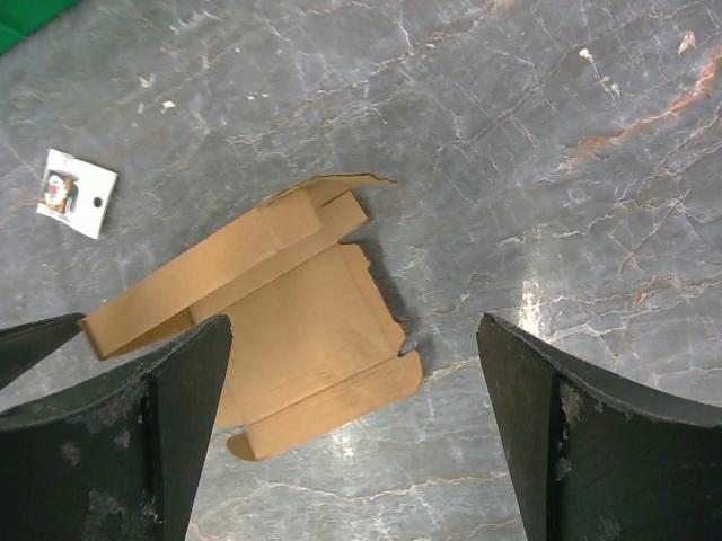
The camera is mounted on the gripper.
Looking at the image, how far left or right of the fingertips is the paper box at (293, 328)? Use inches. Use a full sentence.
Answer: The lateral offset of the paper box from the gripper fingertips is 1.6 inches to the left.
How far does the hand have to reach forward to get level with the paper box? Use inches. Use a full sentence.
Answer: Depth-wise, along the approach, the paper box lies in front of the fingers by 3.1 inches.
